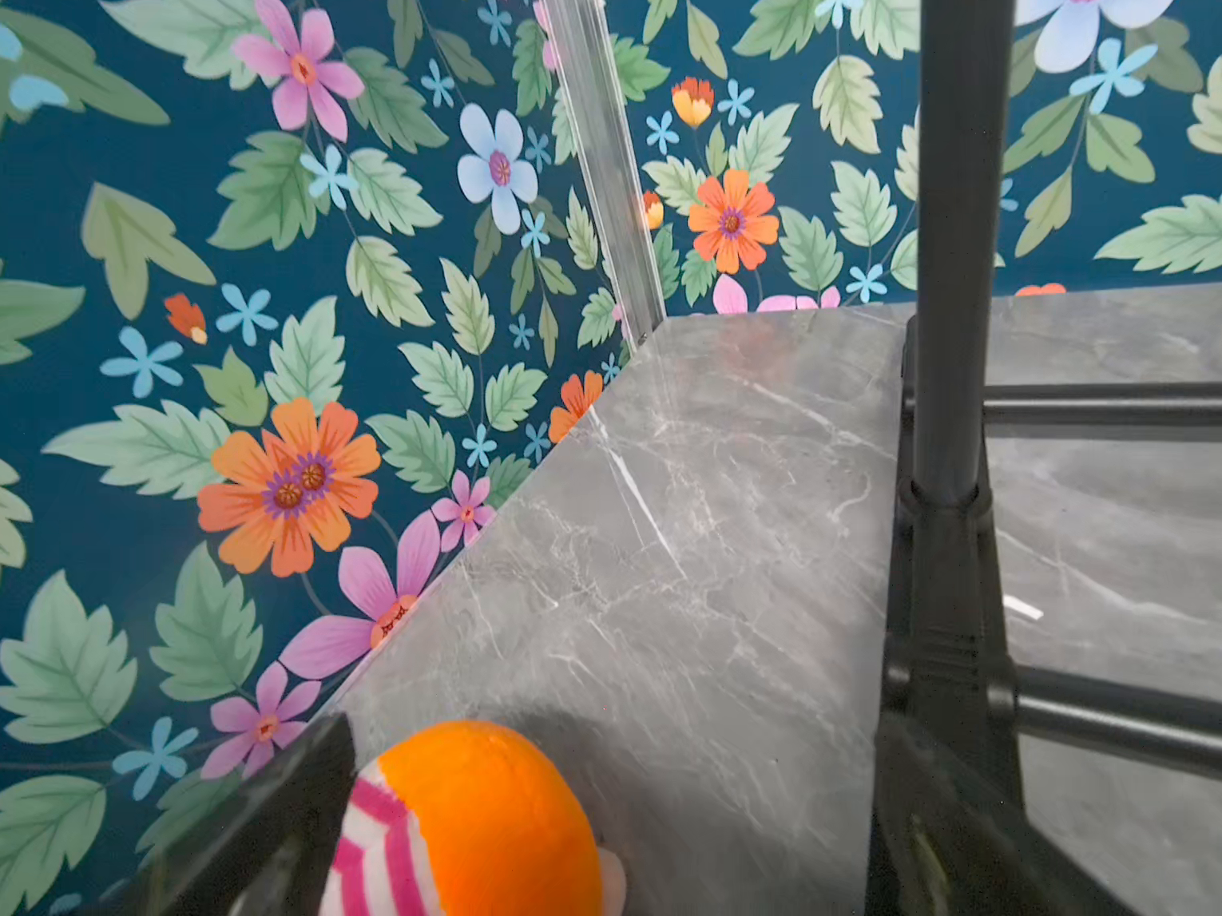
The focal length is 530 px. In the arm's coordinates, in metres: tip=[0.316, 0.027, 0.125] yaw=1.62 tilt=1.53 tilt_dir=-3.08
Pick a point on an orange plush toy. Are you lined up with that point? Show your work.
Orange plush toy: pixel (479, 819)
Where the gripper would land if lowered straight down: below the picture
Gap right in the picture ≈ -0.052 m
Gap up in the picture ≈ 0.021 m
Picture right, in the arm's axes = (cos(yaw), sin(yaw)) = (cos(1.62), sin(1.62)) = (-0.049, 0.999)
Picture up, in the arm's axes = (-sin(yaw), cos(yaw)) = (-0.999, -0.049)
Move = gap right × picture right + gap up × picture up = -0.052 × (-0.049, 0.999) + 0.021 × (-0.999, -0.049) = (-0.018, -0.053) m
Target = tip + move = (0.316, 0.027) + (-0.018, -0.053) = (0.298, -0.026) m
Distance to move = √((-0.018)² + (-0.053)²) = 0.056 m
Lined up (within 0.02 m)? 0.056 ≥ 0.02, so no
